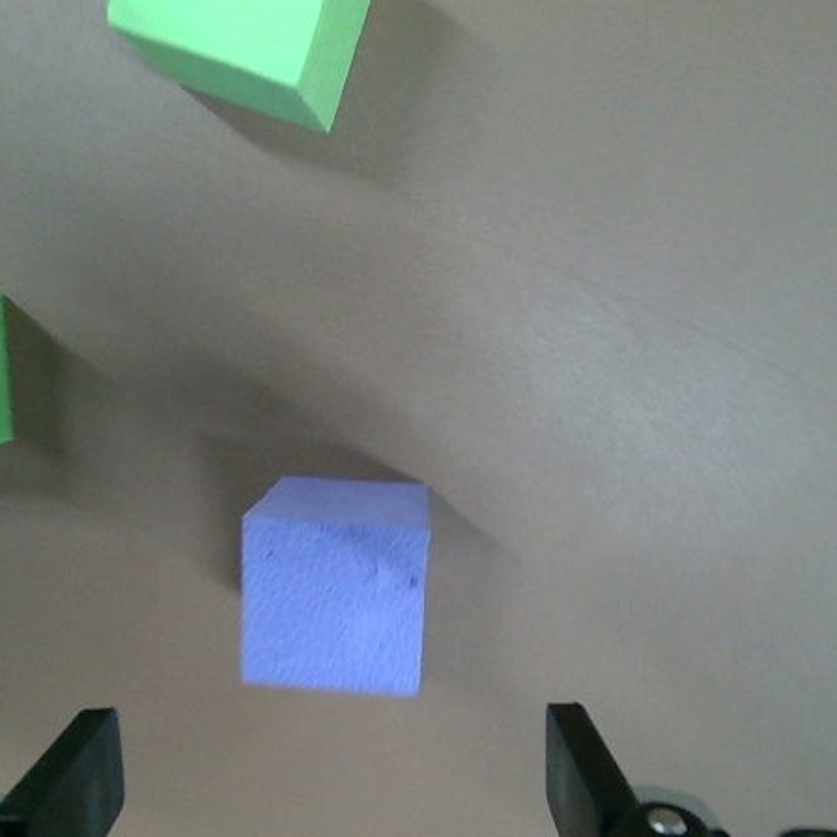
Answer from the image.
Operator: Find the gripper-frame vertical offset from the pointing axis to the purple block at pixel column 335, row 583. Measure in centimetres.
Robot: 1.1 cm up
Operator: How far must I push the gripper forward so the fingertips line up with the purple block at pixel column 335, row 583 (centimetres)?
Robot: roughly 6.5 cm
